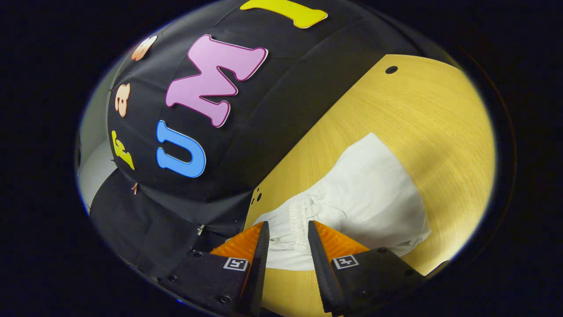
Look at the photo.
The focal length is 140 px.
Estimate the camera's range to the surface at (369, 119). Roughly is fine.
About 29 cm
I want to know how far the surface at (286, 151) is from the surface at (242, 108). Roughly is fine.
About 29 cm
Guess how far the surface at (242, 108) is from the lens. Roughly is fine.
About 46 cm
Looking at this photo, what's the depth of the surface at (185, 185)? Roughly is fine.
About 74 cm
